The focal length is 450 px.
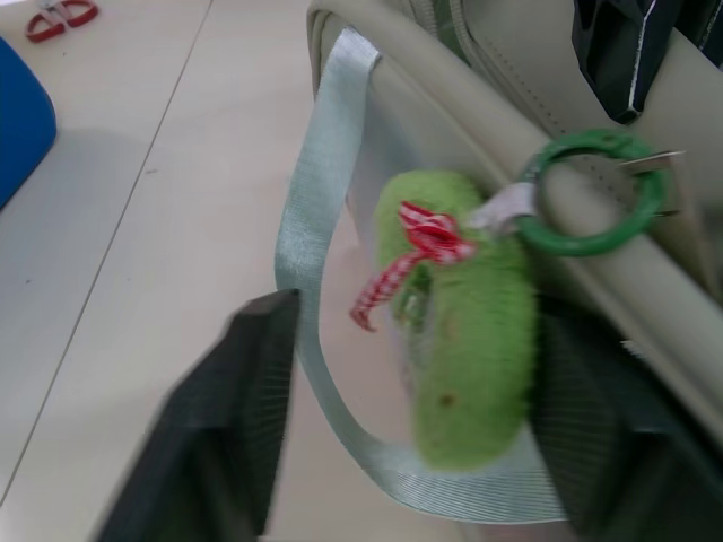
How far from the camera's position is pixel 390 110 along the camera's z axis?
109 millimetres

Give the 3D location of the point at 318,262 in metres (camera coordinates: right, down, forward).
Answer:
(-0.013, -0.003, 0.138)

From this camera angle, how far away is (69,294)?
0.293 metres

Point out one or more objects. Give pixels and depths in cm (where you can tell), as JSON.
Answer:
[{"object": "green plush keychain", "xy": [470, 329], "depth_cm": 7.7}, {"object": "pale strap", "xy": [311, 259], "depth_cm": 13.7}, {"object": "green ring", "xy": [588, 192]}]

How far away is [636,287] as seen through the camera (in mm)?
62

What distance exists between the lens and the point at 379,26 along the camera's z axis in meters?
0.104

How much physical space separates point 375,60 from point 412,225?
5.1cm

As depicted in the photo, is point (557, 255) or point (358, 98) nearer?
point (557, 255)

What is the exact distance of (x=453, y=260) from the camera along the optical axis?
79 mm

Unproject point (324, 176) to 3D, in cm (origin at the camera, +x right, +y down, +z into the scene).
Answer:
(-1.1, -2.9, 13.1)

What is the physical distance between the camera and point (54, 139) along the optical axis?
0.394 meters

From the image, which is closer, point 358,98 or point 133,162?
point 358,98

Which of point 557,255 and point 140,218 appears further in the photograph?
point 140,218

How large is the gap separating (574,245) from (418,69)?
0.168 feet

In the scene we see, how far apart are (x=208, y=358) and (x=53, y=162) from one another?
1.330 feet

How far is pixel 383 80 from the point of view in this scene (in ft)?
0.353

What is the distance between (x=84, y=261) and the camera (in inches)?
12.12

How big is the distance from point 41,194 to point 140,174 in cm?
8.7
